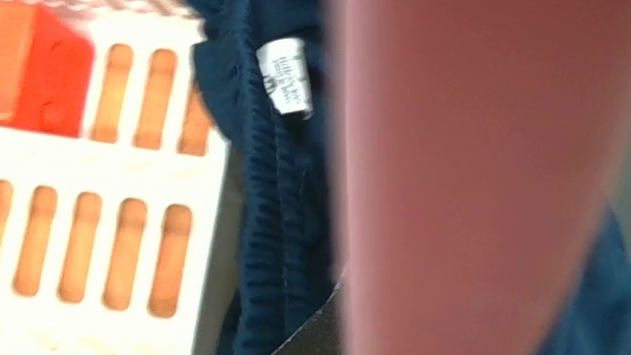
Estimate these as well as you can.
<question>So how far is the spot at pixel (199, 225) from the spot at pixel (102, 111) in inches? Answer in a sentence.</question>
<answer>The distance from the spot at pixel (199, 225) to the spot at pixel (102, 111) is 3.2 inches.</answer>
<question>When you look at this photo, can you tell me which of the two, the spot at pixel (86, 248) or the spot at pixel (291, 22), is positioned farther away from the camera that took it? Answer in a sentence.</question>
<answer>Between the spot at pixel (86, 248) and the spot at pixel (291, 22), the more distant from the lens is the spot at pixel (86, 248).</answer>
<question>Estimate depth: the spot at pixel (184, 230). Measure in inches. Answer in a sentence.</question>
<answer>From the viewpoint of this photo, the spot at pixel (184, 230) is 13.6 inches away.</answer>
